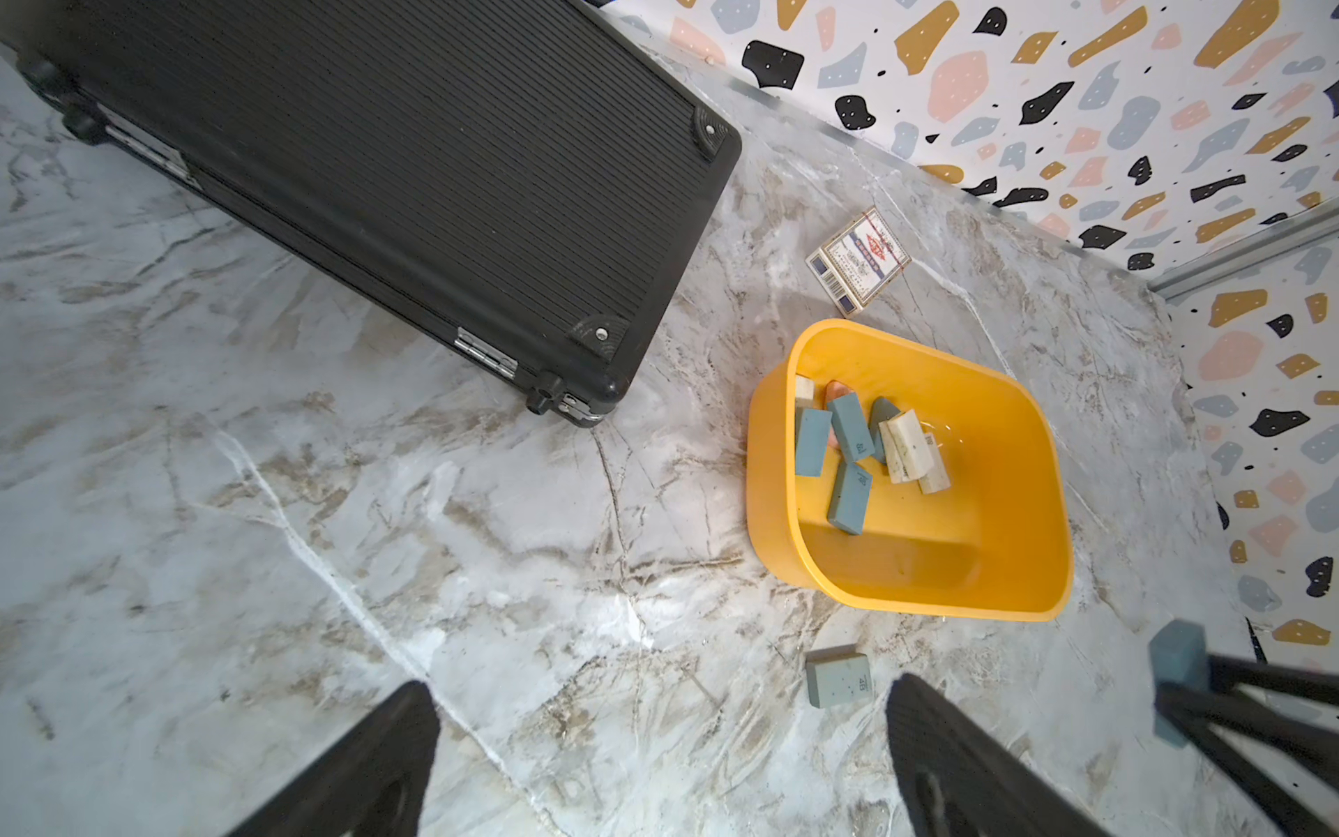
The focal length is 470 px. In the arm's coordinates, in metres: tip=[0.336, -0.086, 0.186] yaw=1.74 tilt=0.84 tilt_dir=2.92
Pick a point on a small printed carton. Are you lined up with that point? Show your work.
Small printed carton: at (858, 260)
Where the gripper would land if it went straight down: (533, 630)
Error right in the picture ≈ 0.237 m
Error up in the picture ≈ 0.260 m
Picture right, in the arm's axes = (cos(yaw), sin(yaw)) = (cos(1.74), sin(1.74)) = (-0.168, 0.986)
Picture up, in the arm's axes = (-sin(yaw), cos(yaw)) = (-0.986, -0.168)
Move = error right × picture right + error up × picture up = 0.237 × (-0.168, 0.986) + 0.260 × (-0.986, -0.168) = (-0.296, 0.190) m
New position = tip + move = (0.336, -0.086) + (-0.296, 0.190) = (0.040, 0.104) m
Distance to move = √((-0.296)² + 0.190²) = 0.352 m
Lined up (within 0.02 m)? 0.352 ≥ 0.02, so no
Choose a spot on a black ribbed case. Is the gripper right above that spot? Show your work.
Black ribbed case: at (399, 181)
Where the gripper would land if it went straight down: (533, 630)
Error right in the picture ≈ -0.083 m
Error up in the picture ≈ 0.190 m
Picture right, in the arm's axes = (cos(yaw), sin(yaw)) = (cos(1.74), sin(1.74)) = (-0.168, 0.986)
Picture up, in the arm's axes = (-sin(yaw), cos(yaw)) = (-0.986, -0.168)
Move = error right × picture right + error up × picture up = -0.083 × (-0.168, 0.986) + 0.190 × (-0.986, -0.168) = (-0.173, -0.114) m
New position = tip + move = (0.336, -0.086) + (-0.173, -0.114) = (0.163, -0.200) m
Distance to move = √((-0.173)² + (-0.114)²) = 0.207 m
Lined up (within 0.02 m)? 0.207 ≥ 0.02, so no
